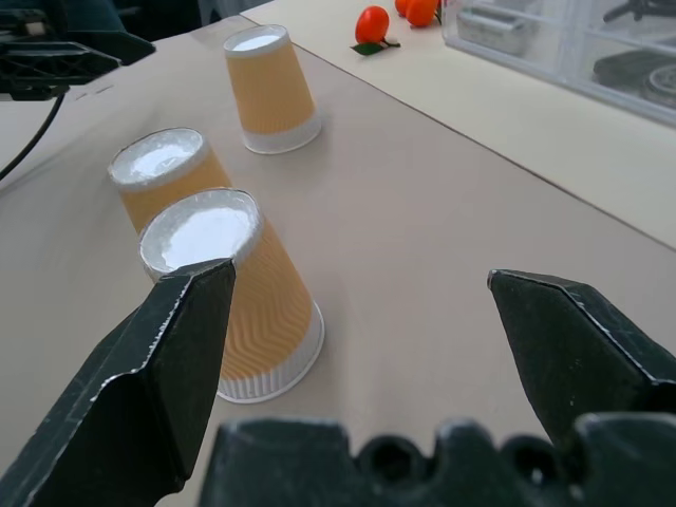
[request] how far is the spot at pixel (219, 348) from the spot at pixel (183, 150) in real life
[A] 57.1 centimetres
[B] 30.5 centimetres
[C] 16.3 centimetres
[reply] [C]
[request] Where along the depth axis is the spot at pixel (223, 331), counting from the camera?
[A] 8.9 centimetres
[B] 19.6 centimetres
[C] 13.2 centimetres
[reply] [A]
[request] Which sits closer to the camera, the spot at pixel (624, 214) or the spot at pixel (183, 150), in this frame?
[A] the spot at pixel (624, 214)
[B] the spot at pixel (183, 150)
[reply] [B]
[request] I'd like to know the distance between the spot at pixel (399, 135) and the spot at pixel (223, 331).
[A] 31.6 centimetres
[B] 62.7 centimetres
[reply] [A]
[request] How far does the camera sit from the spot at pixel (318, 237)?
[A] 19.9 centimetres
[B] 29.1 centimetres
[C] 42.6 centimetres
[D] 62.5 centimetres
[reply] [B]
